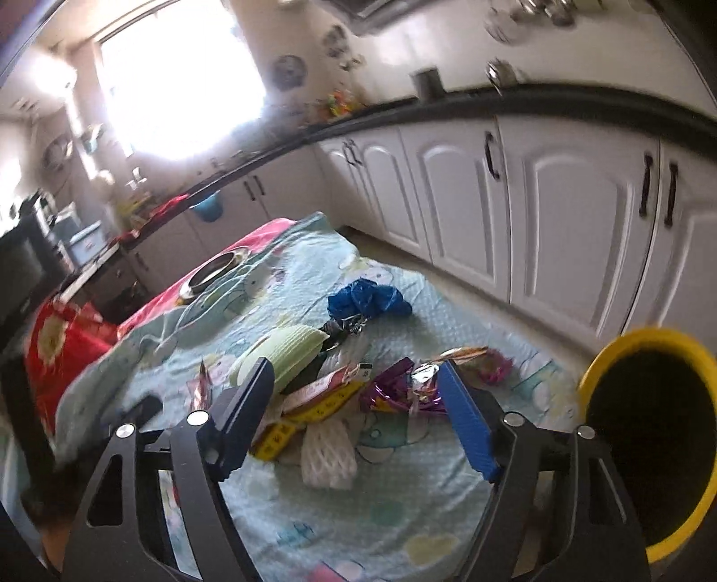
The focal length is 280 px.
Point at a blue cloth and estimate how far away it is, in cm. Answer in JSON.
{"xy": [367, 297], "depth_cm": 28.9}
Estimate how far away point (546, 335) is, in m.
0.755
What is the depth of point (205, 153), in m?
1.595
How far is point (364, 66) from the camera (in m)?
1.365
